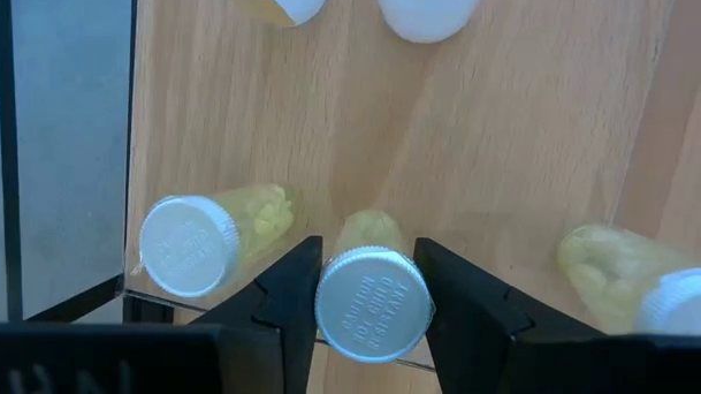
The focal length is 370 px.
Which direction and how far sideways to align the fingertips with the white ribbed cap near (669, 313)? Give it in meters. 0.057 right
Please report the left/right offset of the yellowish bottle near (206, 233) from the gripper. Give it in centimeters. 4.4 left
